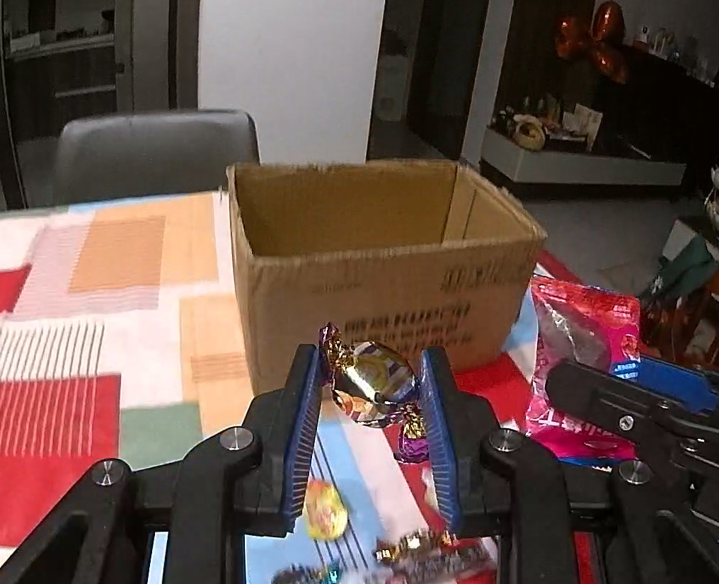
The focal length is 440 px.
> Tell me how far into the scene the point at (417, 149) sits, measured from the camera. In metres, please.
3.044 m.
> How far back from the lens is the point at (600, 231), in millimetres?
2329 mm.
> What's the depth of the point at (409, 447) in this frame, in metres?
0.125 m.
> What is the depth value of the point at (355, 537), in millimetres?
268 mm.
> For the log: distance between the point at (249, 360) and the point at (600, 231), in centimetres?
256.0 cm.
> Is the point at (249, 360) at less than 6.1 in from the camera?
No.
